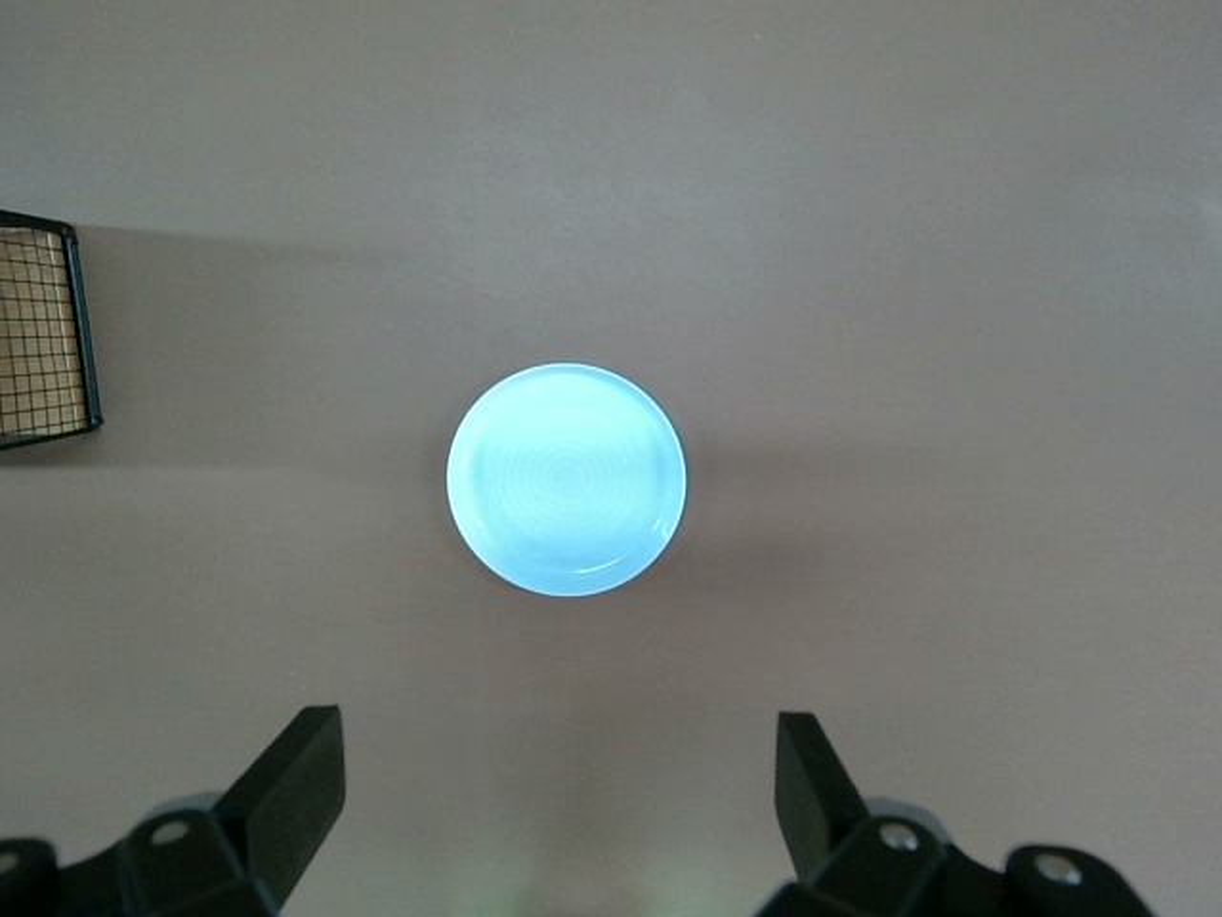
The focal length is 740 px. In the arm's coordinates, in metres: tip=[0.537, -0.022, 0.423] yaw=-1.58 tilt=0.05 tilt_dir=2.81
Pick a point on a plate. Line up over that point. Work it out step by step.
Plate: at (566, 472)
Going straight down, the gripper lands at: (605, 447)
Offset right in the image ≈ -0.032 m
Offset up in the image ≈ -0.020 m
Image right, in the arm's axes = (cos(yaw), sin(yaw)) = (cos(-1.58), sin(-1.58)) = (-0.009, -1.000)
Image up, in the arm's axes = (-sin(yaw), cos(yaw)) = (1.000, -0.009)
Move = offset right × image right + offset up × image up = -0.032 × (-0.009, -1.000) + (-0.020) × (1.000, -0.009) = (-0.020, 0.032) m
Target = tip + move = (0.537, -0.022) + (-0.020, 0.032) = (0.517, 0.010) m
Length of the move = √((-0.020)² + 0.032²) = 0.038 m
Lined up before moving (within 0.02 m)? 0.038 ≥ 0.02, so no
